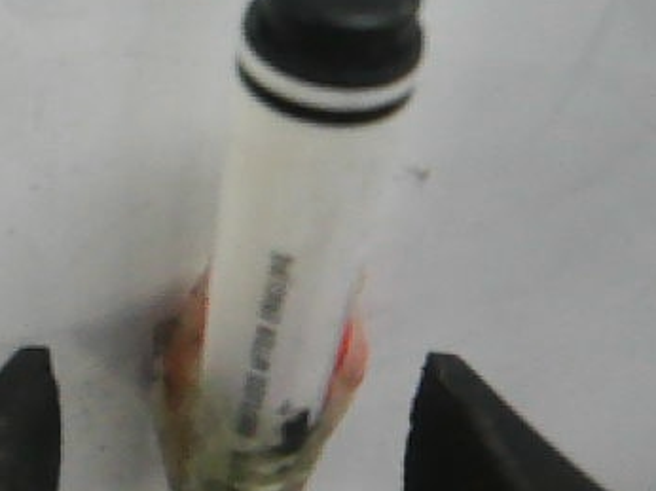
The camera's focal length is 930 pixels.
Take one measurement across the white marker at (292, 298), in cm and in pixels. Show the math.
True span ≈ 1.5 cm
Opposite edges: (211, 277), (348, 313)
Span in pixels = √((348 − 211)² + (313 − 277)²) = 142 px
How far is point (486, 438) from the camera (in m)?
0.091
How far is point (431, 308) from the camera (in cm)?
14.2
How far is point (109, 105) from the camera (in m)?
0.101
